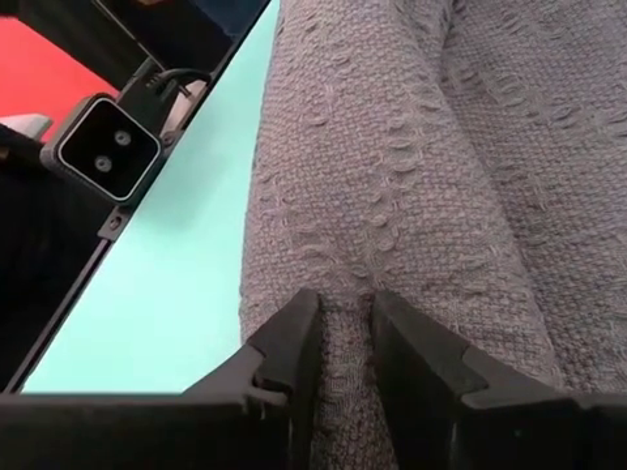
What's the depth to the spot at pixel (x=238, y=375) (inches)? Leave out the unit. 2.5
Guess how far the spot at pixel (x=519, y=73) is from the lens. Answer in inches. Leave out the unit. 6.8
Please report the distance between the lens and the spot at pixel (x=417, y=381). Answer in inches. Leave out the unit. 3.0
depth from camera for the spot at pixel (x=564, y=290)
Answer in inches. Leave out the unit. 5.0
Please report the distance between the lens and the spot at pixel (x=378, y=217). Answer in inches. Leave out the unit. 4.2
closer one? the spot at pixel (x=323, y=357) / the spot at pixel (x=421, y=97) spot at pixel (x=323, y=357)
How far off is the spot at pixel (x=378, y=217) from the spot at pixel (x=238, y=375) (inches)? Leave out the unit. 2.3
